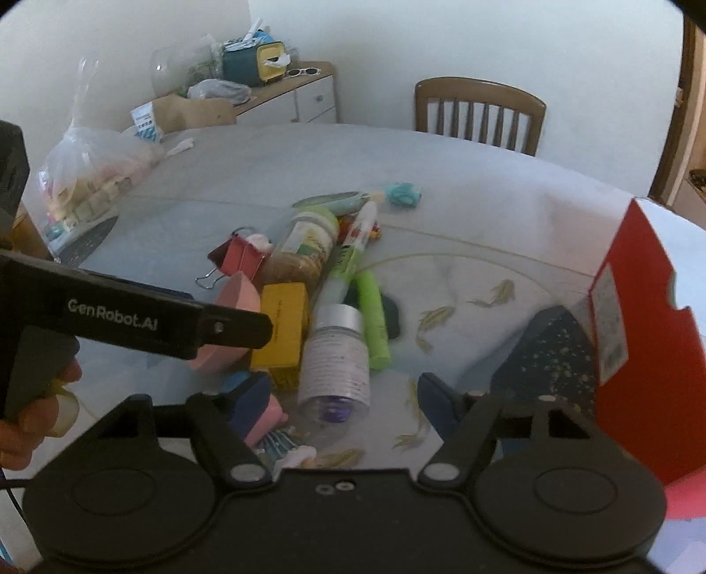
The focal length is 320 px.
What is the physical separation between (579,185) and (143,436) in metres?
0.58

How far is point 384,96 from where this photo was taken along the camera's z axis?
3.426ft

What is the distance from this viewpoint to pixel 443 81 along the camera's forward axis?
2.833ft

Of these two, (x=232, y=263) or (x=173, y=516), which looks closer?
(x=173, y=516)

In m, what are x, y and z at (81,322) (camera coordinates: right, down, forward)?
(-0.090, 0.007, 0.085)

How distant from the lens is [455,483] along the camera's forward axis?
0.175 feet

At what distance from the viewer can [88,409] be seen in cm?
20.2

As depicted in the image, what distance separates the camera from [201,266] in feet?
1.02

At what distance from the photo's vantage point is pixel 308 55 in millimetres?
1008

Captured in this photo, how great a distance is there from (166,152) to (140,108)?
13.8 centimetres

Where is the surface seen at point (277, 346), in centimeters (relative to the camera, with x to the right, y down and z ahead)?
(-4.2, 2.8, 20.1)

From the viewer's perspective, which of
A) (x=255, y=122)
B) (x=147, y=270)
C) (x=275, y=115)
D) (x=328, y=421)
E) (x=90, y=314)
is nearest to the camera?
(x=90, y=314)

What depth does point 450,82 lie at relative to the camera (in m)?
0.86

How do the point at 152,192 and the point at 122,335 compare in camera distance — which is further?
the point at 152,192

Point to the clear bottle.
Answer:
(337, 361)

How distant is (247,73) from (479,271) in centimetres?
96.6

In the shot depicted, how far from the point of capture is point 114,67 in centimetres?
52.8

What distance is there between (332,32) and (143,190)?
961 millimetres
